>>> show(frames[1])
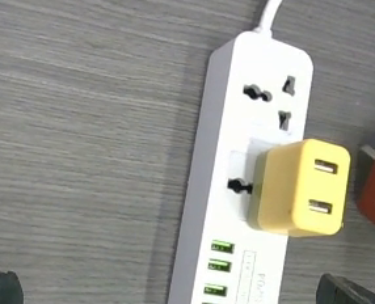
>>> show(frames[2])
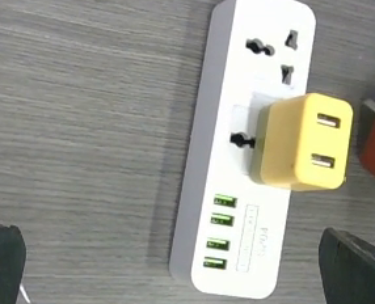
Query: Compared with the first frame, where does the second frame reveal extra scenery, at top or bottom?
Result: bottom
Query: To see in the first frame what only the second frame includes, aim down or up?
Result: down
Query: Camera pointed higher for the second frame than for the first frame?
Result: no
